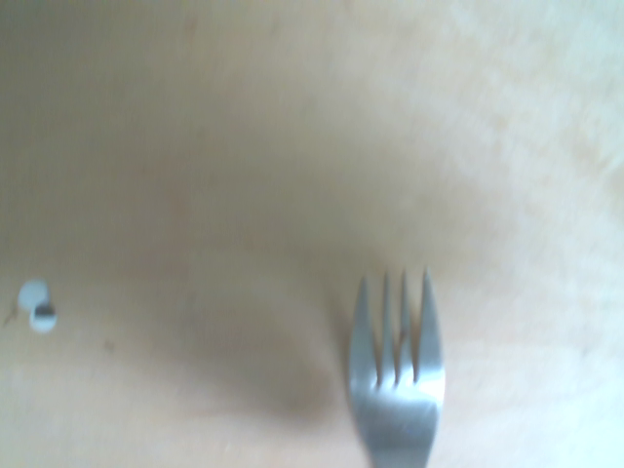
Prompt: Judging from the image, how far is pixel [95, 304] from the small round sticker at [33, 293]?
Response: 1.9 centimeters.

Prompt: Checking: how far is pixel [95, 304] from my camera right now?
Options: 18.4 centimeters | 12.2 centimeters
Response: 18.4 centimeters

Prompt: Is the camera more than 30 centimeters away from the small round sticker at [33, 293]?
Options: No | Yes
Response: No

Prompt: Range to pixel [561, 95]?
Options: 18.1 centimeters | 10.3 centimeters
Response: 18.1 centimeters

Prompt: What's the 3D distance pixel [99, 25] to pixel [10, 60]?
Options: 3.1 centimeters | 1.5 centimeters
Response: 3.1 centimeters

